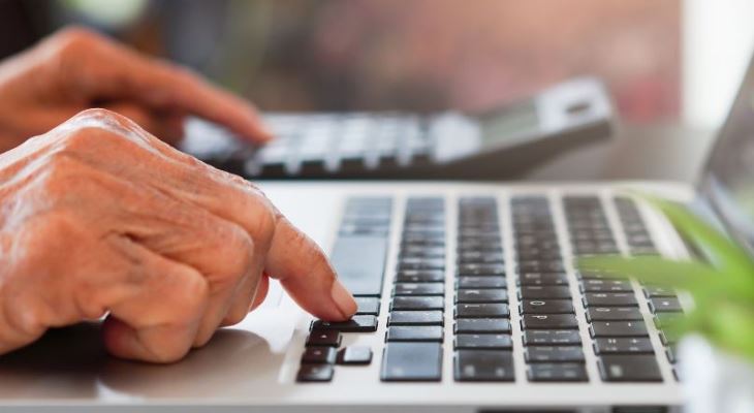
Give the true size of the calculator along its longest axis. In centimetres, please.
I'd say 17.1 cm.

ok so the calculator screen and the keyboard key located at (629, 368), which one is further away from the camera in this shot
The more distant is the calculator screen.

